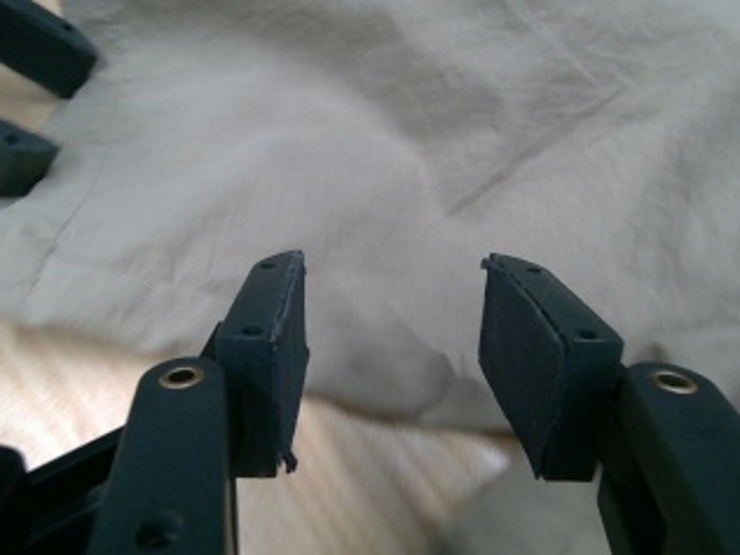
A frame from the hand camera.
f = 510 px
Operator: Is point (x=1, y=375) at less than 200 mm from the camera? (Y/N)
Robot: Y.
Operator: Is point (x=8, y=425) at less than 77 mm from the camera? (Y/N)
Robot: N.
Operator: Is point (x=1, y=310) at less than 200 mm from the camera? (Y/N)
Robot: Y.
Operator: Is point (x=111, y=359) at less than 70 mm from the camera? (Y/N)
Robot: N.
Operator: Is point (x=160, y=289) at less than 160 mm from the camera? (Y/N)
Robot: Y.
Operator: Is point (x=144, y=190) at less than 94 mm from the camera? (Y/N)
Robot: N.
